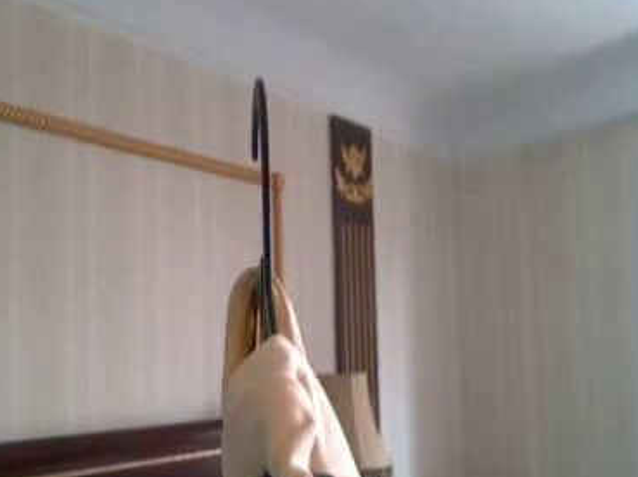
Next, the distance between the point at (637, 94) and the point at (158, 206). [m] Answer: 2.46 m
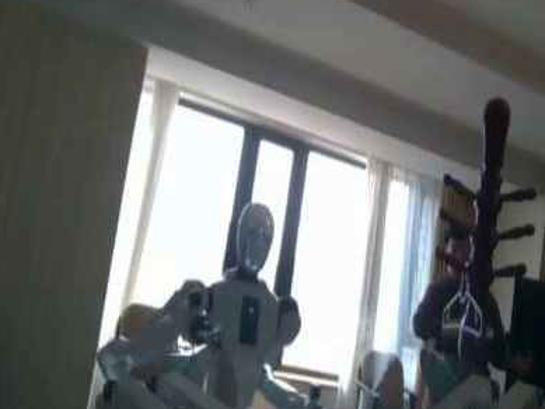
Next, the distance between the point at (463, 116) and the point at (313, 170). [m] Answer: 1.74 m
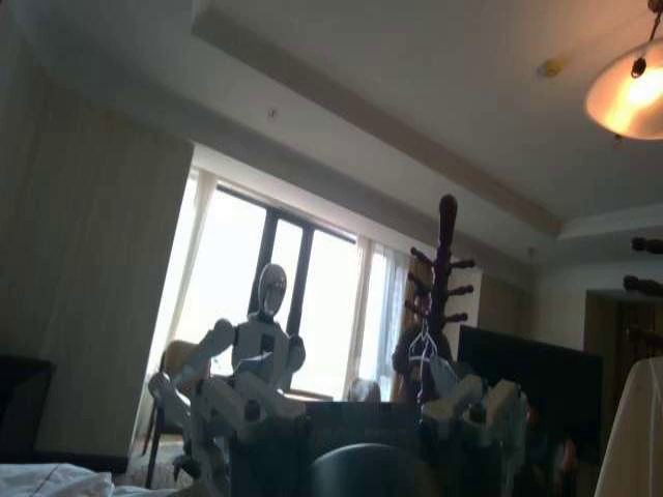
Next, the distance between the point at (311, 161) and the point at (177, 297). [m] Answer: 1.98 m
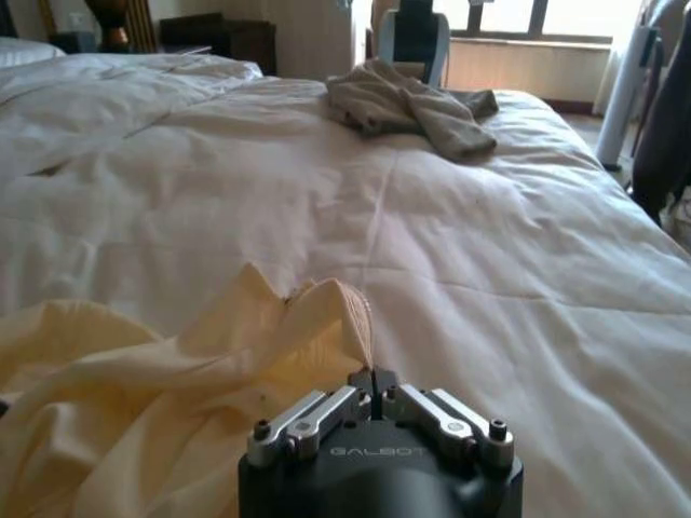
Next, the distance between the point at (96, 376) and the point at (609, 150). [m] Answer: 3.14 m
